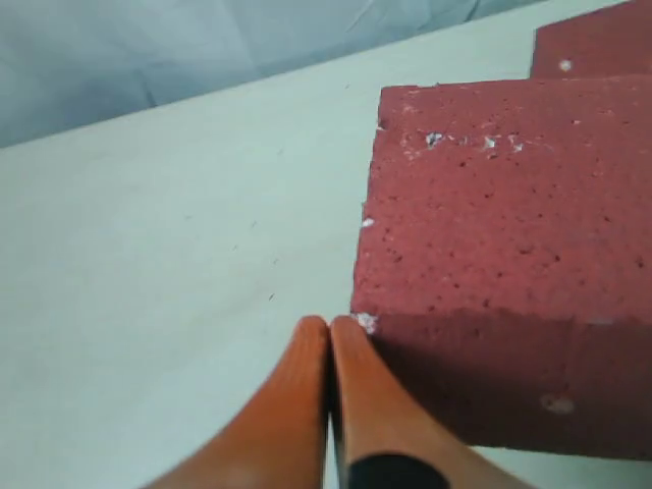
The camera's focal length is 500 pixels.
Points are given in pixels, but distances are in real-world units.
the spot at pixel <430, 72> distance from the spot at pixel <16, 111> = 380 millimetres
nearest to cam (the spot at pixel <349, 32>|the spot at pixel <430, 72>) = The spot at pixel <430, 72>
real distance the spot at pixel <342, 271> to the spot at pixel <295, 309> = 38 millimetres
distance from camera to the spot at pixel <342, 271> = 315 millimetres
